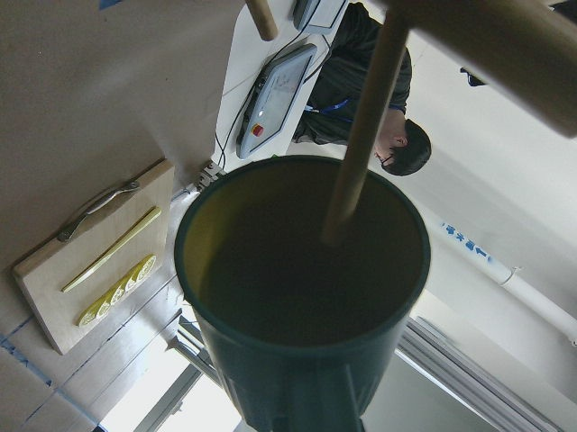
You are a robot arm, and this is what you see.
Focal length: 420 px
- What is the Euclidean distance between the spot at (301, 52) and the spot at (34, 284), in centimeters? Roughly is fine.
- 80 cm
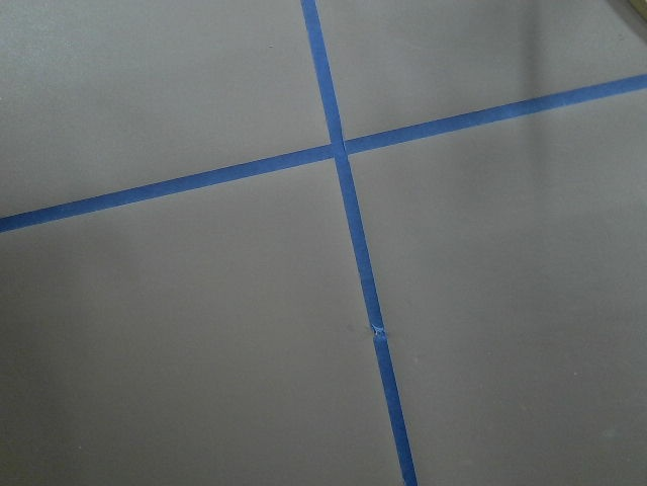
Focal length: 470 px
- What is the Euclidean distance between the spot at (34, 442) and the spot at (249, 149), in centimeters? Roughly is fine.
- 27 cm
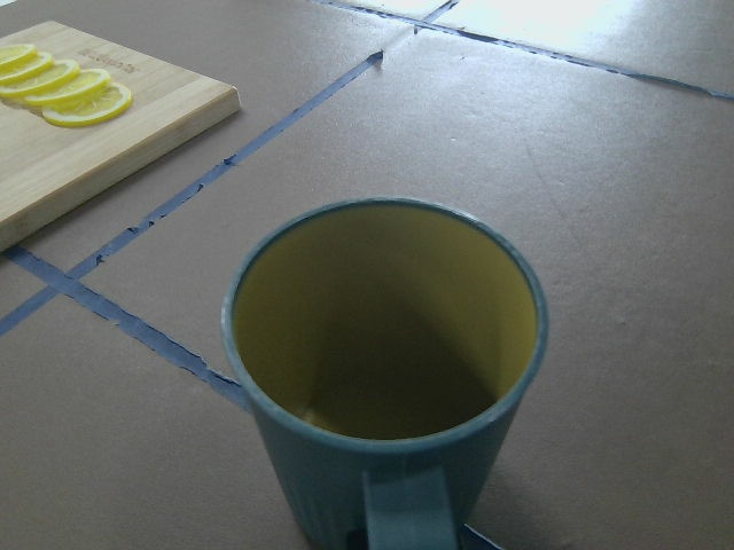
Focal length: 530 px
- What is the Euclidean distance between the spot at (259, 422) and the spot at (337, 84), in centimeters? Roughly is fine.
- 35 cm
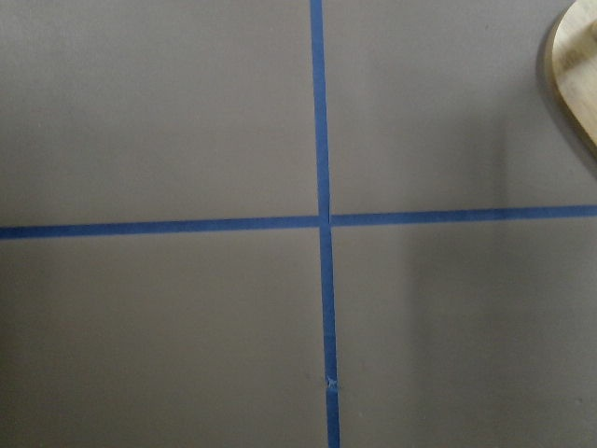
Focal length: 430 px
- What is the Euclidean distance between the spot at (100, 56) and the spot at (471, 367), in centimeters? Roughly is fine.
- 39 cm
